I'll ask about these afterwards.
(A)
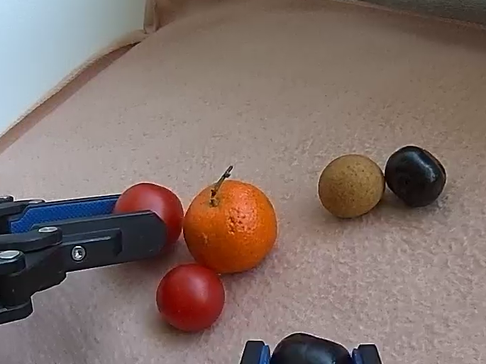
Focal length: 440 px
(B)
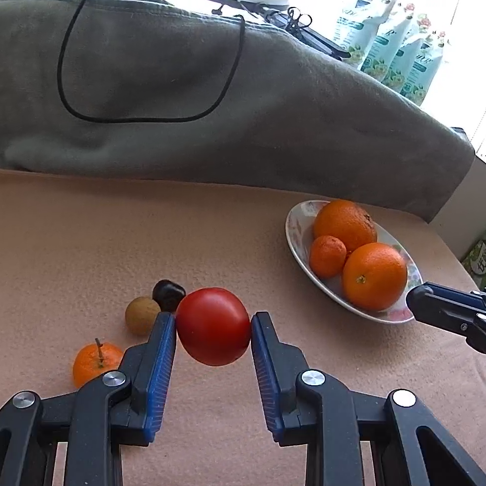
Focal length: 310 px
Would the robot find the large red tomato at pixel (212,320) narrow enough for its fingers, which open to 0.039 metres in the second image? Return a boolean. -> true
